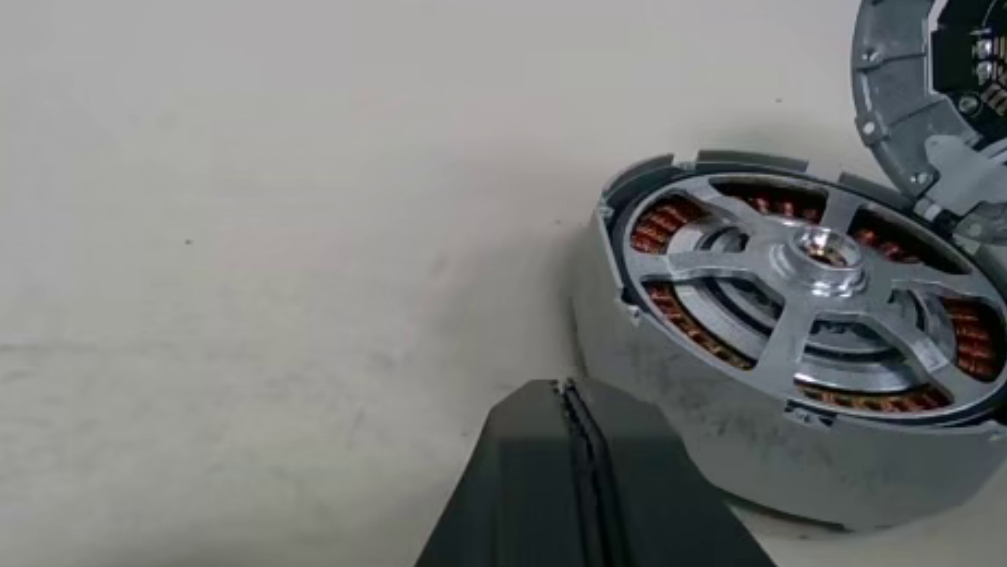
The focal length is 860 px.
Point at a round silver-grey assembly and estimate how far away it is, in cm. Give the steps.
Location: (846, 369)
Endpoints: (603, 199), (992, 467)
Span in the image = √((992 − 603)² + (467 − 199)²) = 472 px
Physical span ≈ 9.1 cm
Distance from the camera = focal length × physical span / span in the image = 860 × 9.1 / 472 = 16.6 cm
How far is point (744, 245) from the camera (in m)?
0.18
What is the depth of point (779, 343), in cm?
15.6
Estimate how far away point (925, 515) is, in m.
0.16
